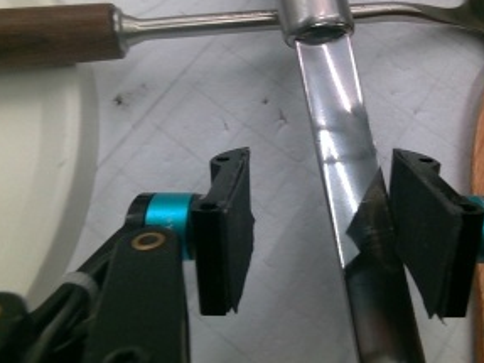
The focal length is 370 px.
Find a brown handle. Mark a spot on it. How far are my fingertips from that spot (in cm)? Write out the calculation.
Where the fingertips would meet: at (316, 183), depth ≈ 11.4 cm
Brown handle: at (31, 37), depth ≈ 10.7 cm
Ahead = object depth - fingertip depth = 10.7 - 11.4 = -0.7 cm
Right of the fingertips ≈ -8.4 cm
Down from the fingertips ≈ -4.3 cm
Distance = sqrt(ahead^2 + right^2 + down^2) = sqrt((-0.7)^2 + (-8.4)^2 + (-4.3)^2) = 9.5 cm
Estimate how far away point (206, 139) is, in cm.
13.0
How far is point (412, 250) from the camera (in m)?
0.083
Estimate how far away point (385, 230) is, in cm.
8.9
